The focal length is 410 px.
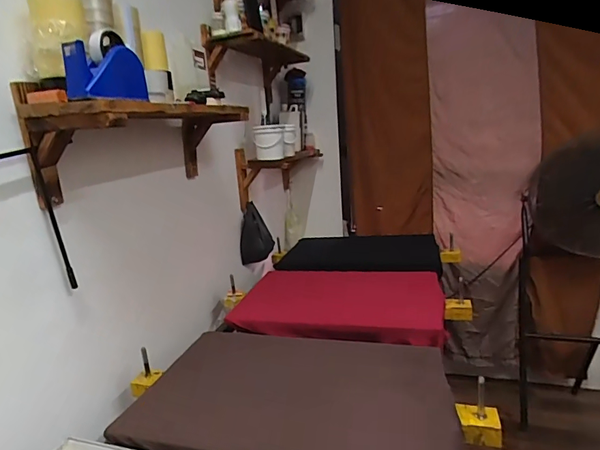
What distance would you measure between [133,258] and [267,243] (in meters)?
0.548

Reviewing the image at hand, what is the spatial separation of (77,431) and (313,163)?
151.3cm

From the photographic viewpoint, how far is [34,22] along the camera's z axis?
744 millimetres

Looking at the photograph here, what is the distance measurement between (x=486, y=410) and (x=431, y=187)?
4.653 feet

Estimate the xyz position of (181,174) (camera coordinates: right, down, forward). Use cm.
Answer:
(-39.2, -16.5, 133.8)

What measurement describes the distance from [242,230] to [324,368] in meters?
0.847

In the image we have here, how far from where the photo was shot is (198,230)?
1554mm

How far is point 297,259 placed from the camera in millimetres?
1812

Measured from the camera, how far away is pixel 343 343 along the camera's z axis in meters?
1.027

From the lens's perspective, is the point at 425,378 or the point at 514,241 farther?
the point at 514,241

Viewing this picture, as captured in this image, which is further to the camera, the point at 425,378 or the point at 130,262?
the point at 130,262

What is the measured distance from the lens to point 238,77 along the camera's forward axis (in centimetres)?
162.9

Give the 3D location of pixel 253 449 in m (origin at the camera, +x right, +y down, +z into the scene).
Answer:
(-0.092, 0.439, 0.802)

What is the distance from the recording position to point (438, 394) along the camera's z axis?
2.796 ft

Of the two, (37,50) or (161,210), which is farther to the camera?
(161,210)

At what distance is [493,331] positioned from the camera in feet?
6.791

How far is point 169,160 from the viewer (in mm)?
1367

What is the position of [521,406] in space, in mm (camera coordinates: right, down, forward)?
(1039, 853, 2006)

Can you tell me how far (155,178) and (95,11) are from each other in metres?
0.591

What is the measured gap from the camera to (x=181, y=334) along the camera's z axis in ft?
5.256

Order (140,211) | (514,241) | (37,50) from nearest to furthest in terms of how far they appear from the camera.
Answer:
(37,50) < (140,211) < (514,241)

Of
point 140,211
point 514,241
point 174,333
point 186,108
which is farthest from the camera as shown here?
point 514,241

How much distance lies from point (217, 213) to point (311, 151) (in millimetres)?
668
